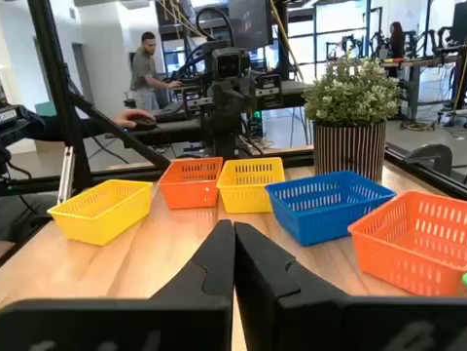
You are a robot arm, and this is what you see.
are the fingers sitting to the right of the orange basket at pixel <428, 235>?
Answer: No.
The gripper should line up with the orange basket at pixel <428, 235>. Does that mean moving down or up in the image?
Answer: Down.
